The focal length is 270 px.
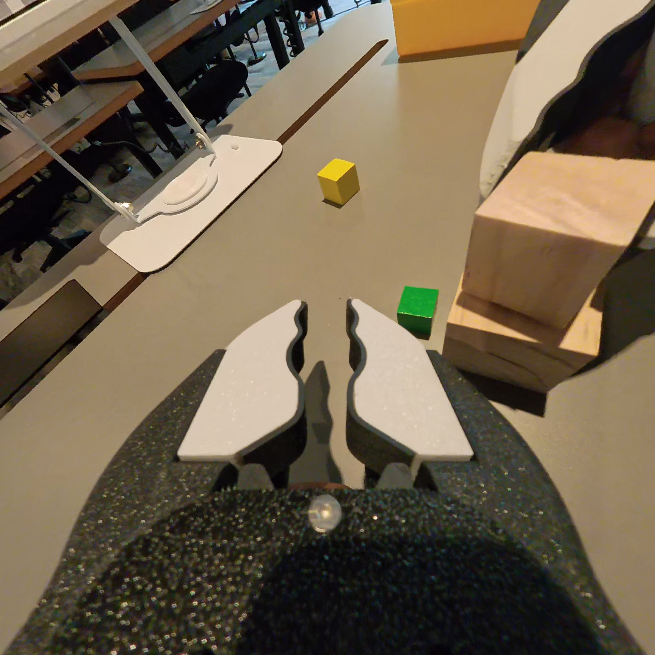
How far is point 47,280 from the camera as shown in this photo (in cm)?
34.3

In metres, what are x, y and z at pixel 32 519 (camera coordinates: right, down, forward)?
(-0.198, 0.129, 0.185)

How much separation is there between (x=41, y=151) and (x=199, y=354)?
1.428 metres

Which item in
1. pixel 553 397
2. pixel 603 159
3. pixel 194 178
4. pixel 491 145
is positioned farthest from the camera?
pixel 194 178

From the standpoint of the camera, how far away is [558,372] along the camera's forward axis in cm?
11.5

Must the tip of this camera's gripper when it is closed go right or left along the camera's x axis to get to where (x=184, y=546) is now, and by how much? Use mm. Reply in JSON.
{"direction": "left", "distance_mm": 24}

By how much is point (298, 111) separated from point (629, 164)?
40.8 centimetres

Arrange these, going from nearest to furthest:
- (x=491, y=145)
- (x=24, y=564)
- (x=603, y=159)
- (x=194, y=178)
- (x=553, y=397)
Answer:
1. (x=603, y=159)
2. (x=491, y=145)
3. (x=553, y=397)
4. (x=24, y=564)
5. (x=194, y=178)

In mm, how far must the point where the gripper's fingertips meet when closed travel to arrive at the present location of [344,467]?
85

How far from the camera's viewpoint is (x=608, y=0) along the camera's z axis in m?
0.095

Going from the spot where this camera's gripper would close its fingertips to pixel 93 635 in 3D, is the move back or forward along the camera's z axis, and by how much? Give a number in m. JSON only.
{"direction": "back", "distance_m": 0.107}

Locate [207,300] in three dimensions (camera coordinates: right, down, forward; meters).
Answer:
(-0.106, -0.024, 0.243)

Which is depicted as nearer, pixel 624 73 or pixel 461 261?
pixel 624 73

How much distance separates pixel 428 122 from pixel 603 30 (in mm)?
216

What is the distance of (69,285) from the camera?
0.321 m

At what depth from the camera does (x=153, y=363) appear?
224mm

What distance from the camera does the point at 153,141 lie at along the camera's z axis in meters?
2.861

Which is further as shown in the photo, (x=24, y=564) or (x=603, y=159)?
(x=24, y=564)

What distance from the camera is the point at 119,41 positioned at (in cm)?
149.6

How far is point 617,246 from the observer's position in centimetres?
7.1

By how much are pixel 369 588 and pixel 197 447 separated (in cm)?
4.5

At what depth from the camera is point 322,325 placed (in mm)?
196

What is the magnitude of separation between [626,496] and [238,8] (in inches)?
104.48

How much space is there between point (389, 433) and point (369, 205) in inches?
8.76

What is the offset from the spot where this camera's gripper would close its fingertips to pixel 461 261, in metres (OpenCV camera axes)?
(0.092, -0.036, 0.046)

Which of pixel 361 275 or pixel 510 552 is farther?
pixel 361 275

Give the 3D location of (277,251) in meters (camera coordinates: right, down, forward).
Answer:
(-0.046, -0.069, 0.249)
